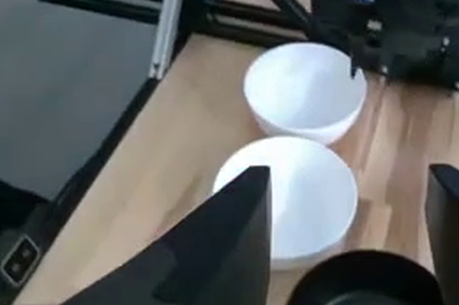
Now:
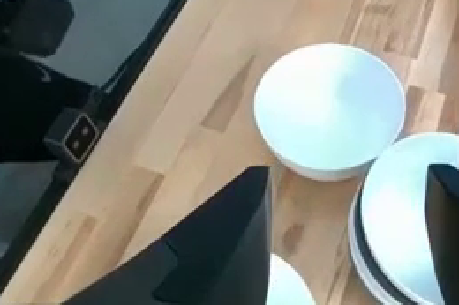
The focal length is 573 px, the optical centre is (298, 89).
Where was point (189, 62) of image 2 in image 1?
[138, 178]
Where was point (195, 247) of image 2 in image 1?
on the gripper
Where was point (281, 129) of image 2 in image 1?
hidden
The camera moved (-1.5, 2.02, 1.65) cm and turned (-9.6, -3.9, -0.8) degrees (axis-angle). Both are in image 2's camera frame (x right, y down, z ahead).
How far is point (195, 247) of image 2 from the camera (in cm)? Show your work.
Same point in image 1: it moves with the camera, so can't triangulate
Depth ≈ 7.2 cm
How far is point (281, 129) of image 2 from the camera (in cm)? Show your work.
Same point in image 1: hidden, so can't triangulate
Depth ≈ 59.8 cm
